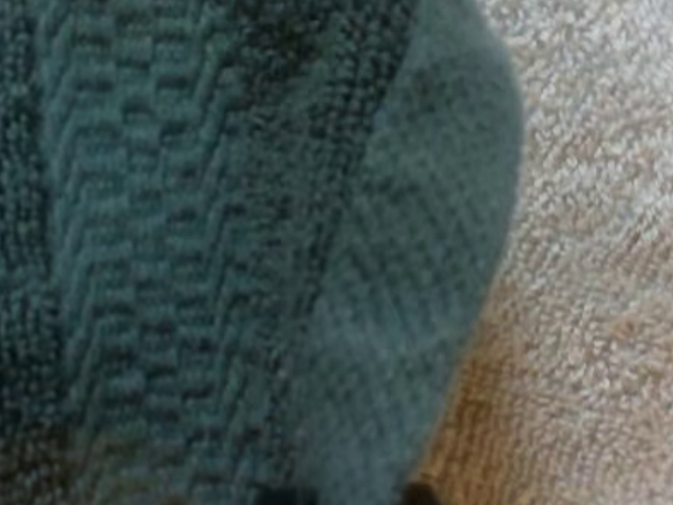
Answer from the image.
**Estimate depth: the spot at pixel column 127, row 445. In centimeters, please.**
15.1cm

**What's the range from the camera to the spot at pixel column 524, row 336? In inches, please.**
7.7in

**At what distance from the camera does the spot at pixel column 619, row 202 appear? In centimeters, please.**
19.6cm

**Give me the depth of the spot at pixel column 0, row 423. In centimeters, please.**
14.8cm

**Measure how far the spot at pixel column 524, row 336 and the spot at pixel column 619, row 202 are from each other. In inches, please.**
1.2in

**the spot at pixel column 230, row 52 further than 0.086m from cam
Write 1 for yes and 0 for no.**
1

